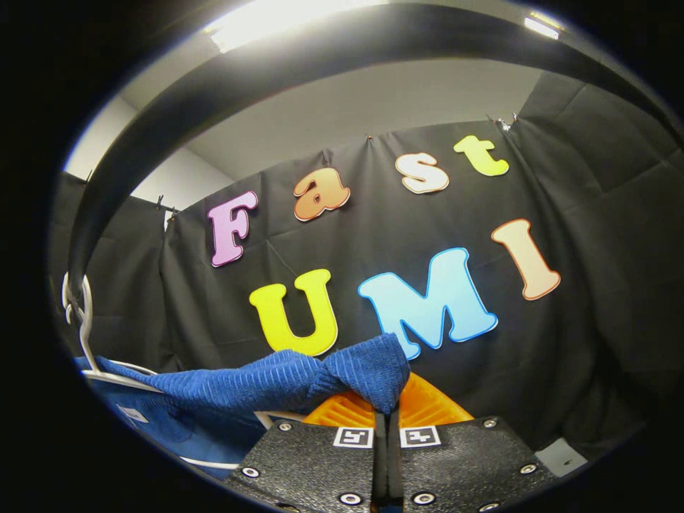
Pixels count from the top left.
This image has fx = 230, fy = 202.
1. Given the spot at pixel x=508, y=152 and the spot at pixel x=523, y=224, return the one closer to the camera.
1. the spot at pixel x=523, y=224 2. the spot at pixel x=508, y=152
1
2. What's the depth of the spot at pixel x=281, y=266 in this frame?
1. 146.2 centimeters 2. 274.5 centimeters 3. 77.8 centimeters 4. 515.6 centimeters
3
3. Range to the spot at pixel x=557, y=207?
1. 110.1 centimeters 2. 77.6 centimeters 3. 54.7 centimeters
3
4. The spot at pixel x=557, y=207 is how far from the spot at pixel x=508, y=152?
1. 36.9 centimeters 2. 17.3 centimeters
1
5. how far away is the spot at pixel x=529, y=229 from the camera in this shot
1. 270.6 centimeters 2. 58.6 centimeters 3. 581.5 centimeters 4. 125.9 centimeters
2
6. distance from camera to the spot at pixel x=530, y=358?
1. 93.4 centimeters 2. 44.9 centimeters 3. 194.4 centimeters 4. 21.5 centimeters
2
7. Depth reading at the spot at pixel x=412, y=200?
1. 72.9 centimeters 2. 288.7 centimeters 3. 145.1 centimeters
1
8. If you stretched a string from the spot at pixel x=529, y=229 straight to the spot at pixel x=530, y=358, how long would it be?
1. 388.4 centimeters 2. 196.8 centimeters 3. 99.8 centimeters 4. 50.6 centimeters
4
